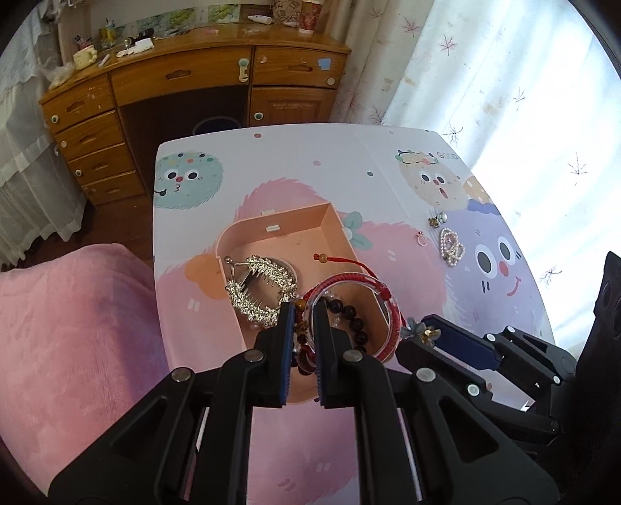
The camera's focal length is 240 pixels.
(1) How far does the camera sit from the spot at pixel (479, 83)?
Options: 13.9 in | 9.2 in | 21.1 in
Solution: 13.9 in
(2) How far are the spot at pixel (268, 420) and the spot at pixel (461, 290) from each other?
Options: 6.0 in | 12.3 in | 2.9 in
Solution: 12.3 in
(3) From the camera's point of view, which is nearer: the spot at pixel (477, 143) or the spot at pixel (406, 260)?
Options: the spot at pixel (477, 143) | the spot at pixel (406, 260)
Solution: the spot at pixel (406, 260)
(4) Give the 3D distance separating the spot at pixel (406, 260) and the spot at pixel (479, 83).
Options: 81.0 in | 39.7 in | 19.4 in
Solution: 19.4 in
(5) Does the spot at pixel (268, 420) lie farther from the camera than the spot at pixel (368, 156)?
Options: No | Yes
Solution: No
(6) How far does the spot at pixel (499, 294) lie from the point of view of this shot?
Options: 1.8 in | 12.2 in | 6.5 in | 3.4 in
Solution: 12.2 in
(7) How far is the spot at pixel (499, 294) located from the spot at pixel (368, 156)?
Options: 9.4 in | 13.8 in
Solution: 13.8 in
